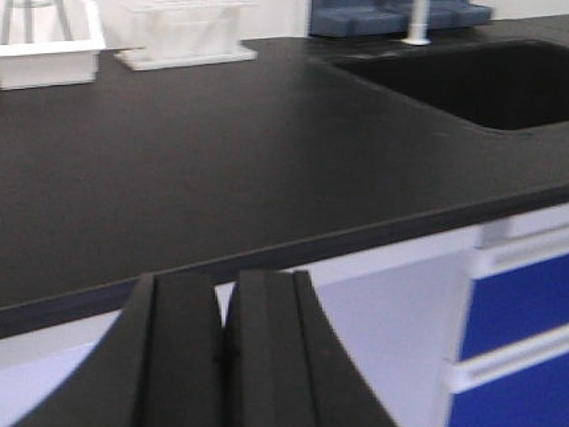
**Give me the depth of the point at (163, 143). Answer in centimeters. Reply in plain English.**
That's 69.6 cm.

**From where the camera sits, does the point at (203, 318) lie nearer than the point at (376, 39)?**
Yes

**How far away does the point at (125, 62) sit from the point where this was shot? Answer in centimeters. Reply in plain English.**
98.7 cm.

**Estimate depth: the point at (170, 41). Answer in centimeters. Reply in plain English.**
It's about 99.7 cm away.

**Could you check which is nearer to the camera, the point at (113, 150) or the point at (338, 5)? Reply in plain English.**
The point at (113, 150), I think.

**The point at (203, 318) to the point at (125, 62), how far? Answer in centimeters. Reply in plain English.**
About 94.3 cm apart.

